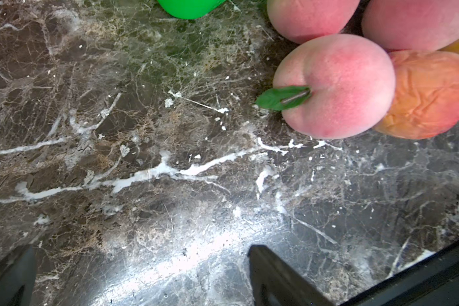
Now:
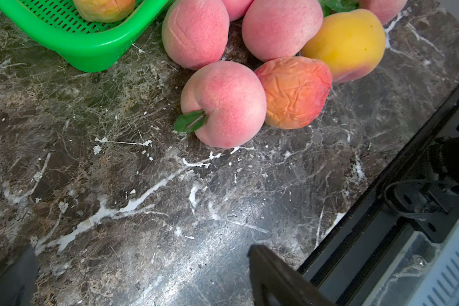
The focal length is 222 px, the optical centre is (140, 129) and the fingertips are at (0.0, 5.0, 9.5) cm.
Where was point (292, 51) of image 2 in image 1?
[437, 44]
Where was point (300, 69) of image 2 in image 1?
[449, 66]
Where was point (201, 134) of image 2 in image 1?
[293, 115]
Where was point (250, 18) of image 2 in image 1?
out of view
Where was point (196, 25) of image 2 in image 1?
out of view
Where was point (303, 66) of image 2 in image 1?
[456, 64]
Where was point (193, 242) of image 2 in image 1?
[251, 228]
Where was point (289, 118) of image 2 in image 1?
[410, 123]
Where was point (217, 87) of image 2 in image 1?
[342, 60]
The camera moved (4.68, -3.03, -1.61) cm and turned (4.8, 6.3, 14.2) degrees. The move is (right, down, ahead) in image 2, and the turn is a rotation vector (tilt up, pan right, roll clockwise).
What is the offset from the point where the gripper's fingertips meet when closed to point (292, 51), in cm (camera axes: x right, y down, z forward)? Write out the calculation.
Match in image 1: (437, 44)
Lens distortion: small
With the camera's turn undone = (437, 44) rotated by (-4.8, -6.3, -14.2) degrees = (347, 17)
Shift in x = 347 - 292 = 55 px
Pixels from centre = 347 - 140 = 207 px
Depth = (focal length * move right - pixels from centre * move ahead) / shift = (222 * 4.68 - 207 * (-1.61)) / 55 = (1038.96 - (-333.27)) / 55 = 1372.23 / 55 = 24.9 cm
Right of the camera ≈ 17.0 cm
Down from the camera ≈ -8.2 cm
From the fingertips = (right, down, depth) - fingertips = (17.0, -8.2, 24.9) - (0.0, 5.0, 9.5) = (17.0, -13.2, 15.4) cm
Between the fingers? no
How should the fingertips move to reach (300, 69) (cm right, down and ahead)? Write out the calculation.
Match in image 1: (449, 66)
Lens distortion: small
With the camera's turn undone = (449, 66) rotated by (-4.8, -6.3, -14.2) degrees = (361, 32)
Shift in x = 361 - 300 = 61 px
Pixels from centre = 361 - 140 = 221 px
Depth = (focal length * move right - pixels from centre * move ahead) / shift = (222 * 4.68 - 221 * (-1.61)) / 61 = (1038.96 - (-355.81)) / 61 = 1394.77 / 61 = 22.9 cm
Right of the camera ≈ 16.5 cm
Down from the camera ≈ -5.8 cm
From the fingertips = (right, down, depth) - fingertips = (16.5, -5.8, 22.9) - (0.0, 5.0, 9.5) = (16.5, -10.8, 13.4) cm
Between the fingers? no
